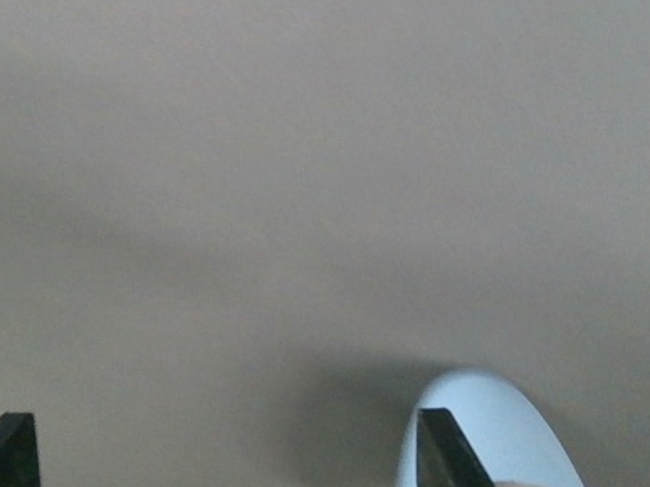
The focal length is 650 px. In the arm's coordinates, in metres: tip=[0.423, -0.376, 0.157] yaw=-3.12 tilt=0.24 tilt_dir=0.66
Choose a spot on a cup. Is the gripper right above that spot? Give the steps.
Cup: at (503, 432)
Where the gripper would land: (313, 259)
Error right in the picture ~ 0.086 m
Error up in the picture ~ -0.057 m
Picture right, in the arm's axes = (cos(yaw), sin(yaw)) = (cos(-3.12), sin(-3.12)) = (-1.000, -0.022)
Picture up, in the arm's axes = (-sin(yaw), cos(yaw)) = (0.022, -1.000)
Move = error right * picture right + error up * picture up = 0.086 * (-1.000, -0.022) + (-0.057) * (0.022, -1.000) = (-0.087, 0.055) m
Goal = tip + move = (0.423, -0.376) + (-0.087, 0.055) = (0.336, -0.321) m
Distance to move = sqrt((-0.087)**2 + 0.055**2) = 0.103 m
Lined up (within 0.02 m)? 0.103 >= 0.02, so no
